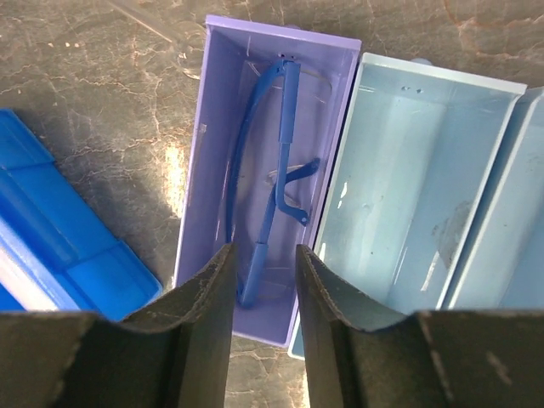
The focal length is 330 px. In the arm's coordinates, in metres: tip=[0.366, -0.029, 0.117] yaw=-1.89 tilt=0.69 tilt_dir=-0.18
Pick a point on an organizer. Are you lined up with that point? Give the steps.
Organizer: pixel (242, 48)
Spot straight below the gripper: (283, 208)
Offset right in the image ≈ -0.021 m
Offset up in the image ≈ 0.103 m
Image right, in the arm's axes = (cos(yaw), sin(yaw)) = (cos(-1.89), sin(-1.89)) = (-0.314, -0.949)
Image up, in the arm's axes = (-sin(yaw), cos(yaw)) = (0.949, -0.314)
Move = offset right × image right + offset up × image up = -0.021 × (-0.314, -0.949) + 0.103 × (0.949, -0.314) = (0.104, -0.012) m
Goal = tip + move = (0.366, -0.029) + (0.104, -0.012) = (0.470, -0.041) m
Length of the move = √(0.104² + (-0.012)²) = 0.105 m
Lined up (within 0.02 m)? 0.105 ≥ 0.02, so no
